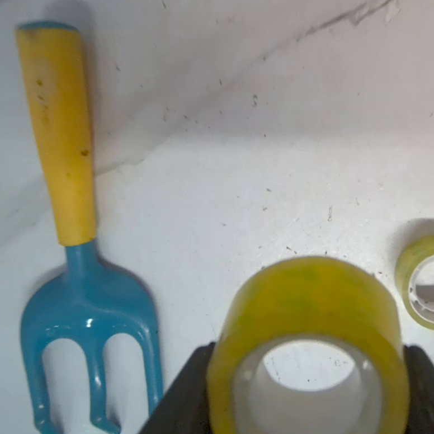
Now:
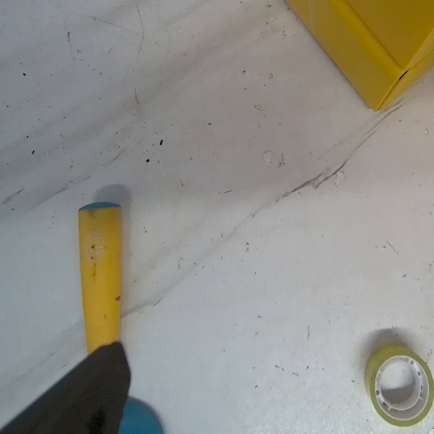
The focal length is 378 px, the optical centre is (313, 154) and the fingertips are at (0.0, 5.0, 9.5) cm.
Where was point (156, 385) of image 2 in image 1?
[143, 255]
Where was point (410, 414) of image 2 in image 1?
out of view
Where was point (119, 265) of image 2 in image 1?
[85, 111]
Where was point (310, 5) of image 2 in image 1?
out of view
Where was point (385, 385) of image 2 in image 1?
[420, 281]
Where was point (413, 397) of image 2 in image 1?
out of view
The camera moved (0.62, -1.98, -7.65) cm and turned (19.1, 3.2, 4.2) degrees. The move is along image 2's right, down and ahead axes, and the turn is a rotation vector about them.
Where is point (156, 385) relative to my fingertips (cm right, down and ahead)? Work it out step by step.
Match in image 1: (143, 255)
Lens distortion: small
With the camera's turn undone = (143, 255) rotated by (-19.1, -3.2, -4.2) degrees = (99, 432)
Disparity in x = 99 - 156 = -57 px
Pixels from centre = 99 - 313 = -214 px
Depth = (focal length * move right - pixels from centre * move ahead) / disparity = (378 * 0.62 - (-214) * (-7.65)) / (-57) = (234.36 - 1637.1) / (-57) = -1402.74 / (-57) = 24.6 cm
Right of the camera ≈ -10.2 cm
Down from the camera ≈ 14.0 cm
Offset = (right, down, depth) - fingertips = (-10.2, 14.0, 24.6) - (0.0, 5.0, 9.5) = (-10.2, 9.0, 15.1) cm
Would the fingertips close on that exact spot? no
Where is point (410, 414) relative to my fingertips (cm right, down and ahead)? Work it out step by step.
Match in image 1: out of view, so can't triangulate
Depth ≈ 24.5 cm
Right of the camera ≈ 6.3 cm
Down from the camera ≈ 15.8 cm
Offset = (right, down, depth) - fingertips = (6.3, 15.8, 24.5) - (0.0, 5.0, 9.5) = (6.3, 10.8, 15.0) cm
Would the fingertips close on that exact spot? no
